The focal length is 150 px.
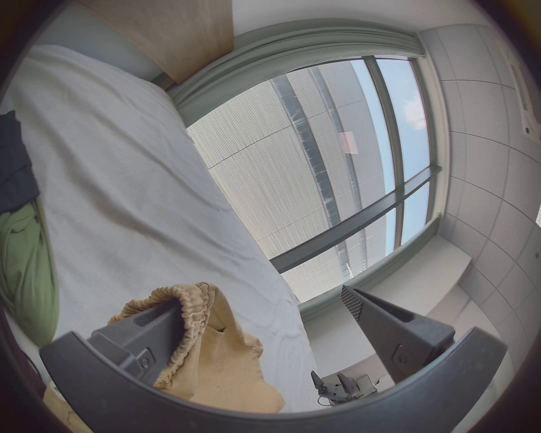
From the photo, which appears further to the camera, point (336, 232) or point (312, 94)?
point (336, 232)

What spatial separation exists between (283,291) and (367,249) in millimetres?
1153

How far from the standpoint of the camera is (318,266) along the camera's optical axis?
1.43 m

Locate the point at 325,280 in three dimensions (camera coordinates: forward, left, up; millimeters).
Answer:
(1553, -641, -734)

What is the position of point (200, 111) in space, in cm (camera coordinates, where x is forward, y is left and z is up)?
(70.0, 41.3, 62.2)

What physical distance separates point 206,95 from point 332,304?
7.643 ft

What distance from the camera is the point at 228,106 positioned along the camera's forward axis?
79.5cm

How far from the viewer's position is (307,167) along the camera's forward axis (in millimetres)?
1089

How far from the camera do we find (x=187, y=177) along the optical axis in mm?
501

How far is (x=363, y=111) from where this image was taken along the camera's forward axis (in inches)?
37.87

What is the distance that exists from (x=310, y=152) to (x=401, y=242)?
1.88 meters

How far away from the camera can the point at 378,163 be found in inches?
47.35

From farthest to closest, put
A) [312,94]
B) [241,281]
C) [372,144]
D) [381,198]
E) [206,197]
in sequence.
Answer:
[381,198], [372,144], [312,94], [206,197], [241,281]

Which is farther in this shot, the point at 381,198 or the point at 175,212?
the point at 381,198

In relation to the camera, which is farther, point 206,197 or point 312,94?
point 312,94

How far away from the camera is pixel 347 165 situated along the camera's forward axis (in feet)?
3.75

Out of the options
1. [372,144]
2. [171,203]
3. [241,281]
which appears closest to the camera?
[171,203]

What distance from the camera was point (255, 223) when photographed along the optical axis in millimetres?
1206

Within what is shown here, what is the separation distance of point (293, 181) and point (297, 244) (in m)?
0.62

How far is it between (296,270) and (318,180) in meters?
0.86

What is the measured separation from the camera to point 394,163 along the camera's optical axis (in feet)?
4.04

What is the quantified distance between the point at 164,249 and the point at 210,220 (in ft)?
0.95

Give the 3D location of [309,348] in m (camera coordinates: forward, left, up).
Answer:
(0.862, -0.304, -1.016)
